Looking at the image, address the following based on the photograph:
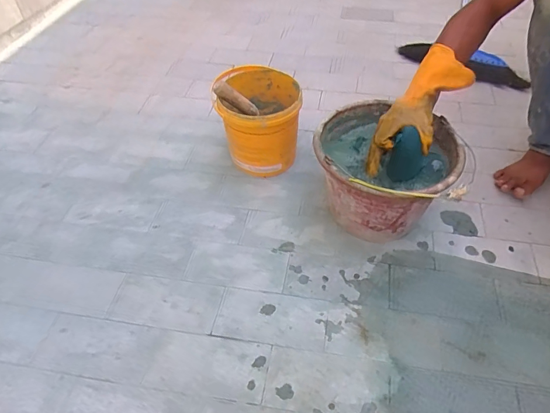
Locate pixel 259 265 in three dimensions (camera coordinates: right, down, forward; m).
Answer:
(-0.031, 0.121, 0.838)

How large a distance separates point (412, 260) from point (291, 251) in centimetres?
24.8

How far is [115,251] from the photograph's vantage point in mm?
888

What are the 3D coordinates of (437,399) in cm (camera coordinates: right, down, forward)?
(26.1, 31.1, 64.9)

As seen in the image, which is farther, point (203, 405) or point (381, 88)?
point (381, 88)

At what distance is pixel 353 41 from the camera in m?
1.514

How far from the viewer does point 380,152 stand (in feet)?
2.536

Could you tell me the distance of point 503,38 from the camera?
4.834 feet

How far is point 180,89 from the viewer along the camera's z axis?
131.8 centimetres

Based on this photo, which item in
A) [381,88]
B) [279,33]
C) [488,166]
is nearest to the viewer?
[488,166]

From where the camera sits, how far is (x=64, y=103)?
123.1cm

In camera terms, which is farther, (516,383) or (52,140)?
(52,140)

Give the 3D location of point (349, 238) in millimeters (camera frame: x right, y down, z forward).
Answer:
(158, 69, 866)

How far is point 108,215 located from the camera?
97.7cm

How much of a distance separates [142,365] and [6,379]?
22.8cm

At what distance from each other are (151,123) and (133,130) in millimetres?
59

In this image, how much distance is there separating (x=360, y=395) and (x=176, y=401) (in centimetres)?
29.9

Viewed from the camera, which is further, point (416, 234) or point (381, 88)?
point (381, 88)

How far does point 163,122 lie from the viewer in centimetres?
123.6

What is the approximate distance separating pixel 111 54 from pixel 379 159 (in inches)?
41.85

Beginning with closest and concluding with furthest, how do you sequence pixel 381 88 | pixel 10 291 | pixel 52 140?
pixel 10 291, pixel 52 140, pixel 381 88

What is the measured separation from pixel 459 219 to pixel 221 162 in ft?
1.921

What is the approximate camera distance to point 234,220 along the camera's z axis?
0.921 m
